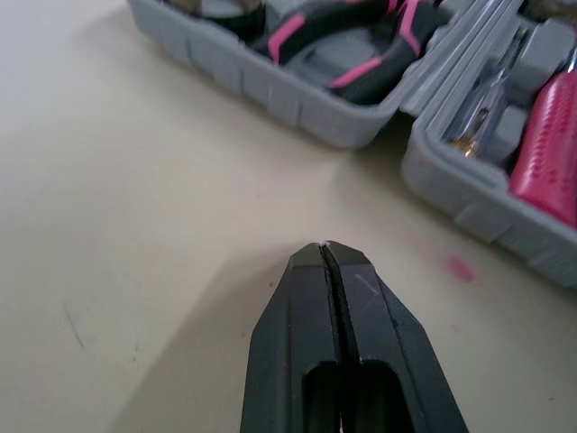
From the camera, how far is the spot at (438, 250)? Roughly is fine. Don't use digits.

eleven centimetres

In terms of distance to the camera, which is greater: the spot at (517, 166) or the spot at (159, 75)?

the spot at (159, 75)

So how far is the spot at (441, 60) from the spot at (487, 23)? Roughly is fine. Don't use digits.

four centimetres

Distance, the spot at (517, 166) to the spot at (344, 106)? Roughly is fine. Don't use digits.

six centimetres

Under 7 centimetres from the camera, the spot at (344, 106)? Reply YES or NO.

NO

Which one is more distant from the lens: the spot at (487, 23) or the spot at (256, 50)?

the spot at (487, 23)

